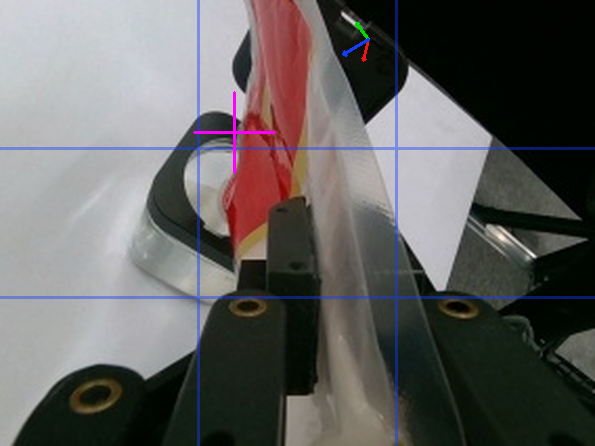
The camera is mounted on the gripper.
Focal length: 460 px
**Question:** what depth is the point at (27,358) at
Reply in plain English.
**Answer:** The point at (27,358) sits about 9.0 inches away.

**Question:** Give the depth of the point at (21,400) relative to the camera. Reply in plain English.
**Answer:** Maybe 8.7 inches.

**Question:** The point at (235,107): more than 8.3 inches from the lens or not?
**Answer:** Yes.

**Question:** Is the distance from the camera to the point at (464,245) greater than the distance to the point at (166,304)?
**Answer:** Yes.

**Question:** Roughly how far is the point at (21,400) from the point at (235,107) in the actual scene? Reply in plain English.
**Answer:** Estimated: 9.5 inches.

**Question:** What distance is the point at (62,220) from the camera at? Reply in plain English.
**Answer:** It's roughly 10.4 inches from the lens.

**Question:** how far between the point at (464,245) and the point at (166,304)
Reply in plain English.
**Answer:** About 50.6 inches, straight-line.

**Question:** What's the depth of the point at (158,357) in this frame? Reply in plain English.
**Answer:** Approximately 10.2 inches.

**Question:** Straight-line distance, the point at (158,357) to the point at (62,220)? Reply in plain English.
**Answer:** Somewhere around 3.9 inches.

